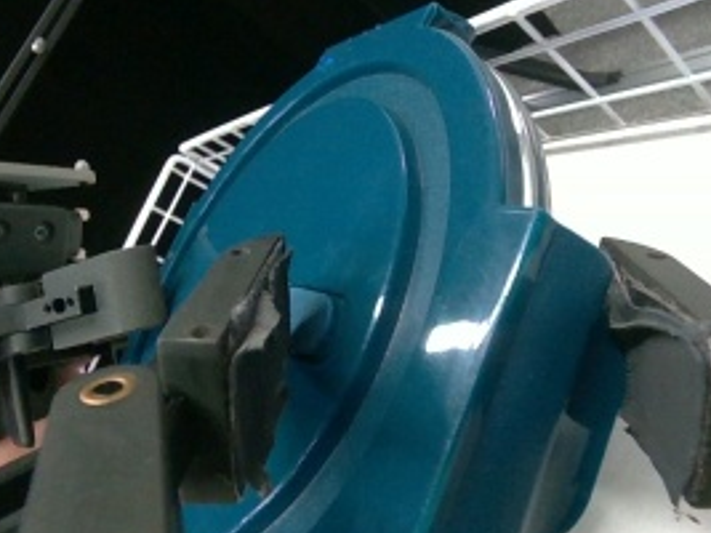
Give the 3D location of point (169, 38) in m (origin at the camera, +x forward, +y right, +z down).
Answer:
(1.205, -0.384, -0.472)

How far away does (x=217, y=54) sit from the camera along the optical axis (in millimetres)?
1287

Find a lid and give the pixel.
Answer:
(307, 193)

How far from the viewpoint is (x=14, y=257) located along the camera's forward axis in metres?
0.236

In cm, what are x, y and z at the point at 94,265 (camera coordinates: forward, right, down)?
(16.2, -7.1, 0.0)

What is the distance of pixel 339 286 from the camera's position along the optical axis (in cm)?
10.2

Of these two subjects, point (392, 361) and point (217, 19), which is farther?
point (217, 19)

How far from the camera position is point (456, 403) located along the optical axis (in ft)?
0.235

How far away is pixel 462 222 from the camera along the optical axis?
0.275 ft

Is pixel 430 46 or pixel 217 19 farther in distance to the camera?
pixel 217 19

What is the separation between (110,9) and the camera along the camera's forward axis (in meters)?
1.123

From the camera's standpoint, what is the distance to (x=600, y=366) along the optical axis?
86 millimetres

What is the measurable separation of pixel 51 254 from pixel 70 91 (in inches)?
38.53

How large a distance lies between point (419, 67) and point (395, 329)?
0.059 meters

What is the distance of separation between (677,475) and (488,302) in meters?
0.035

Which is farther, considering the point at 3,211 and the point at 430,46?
the point at 3,211

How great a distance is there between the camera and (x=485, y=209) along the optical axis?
7.9 cm
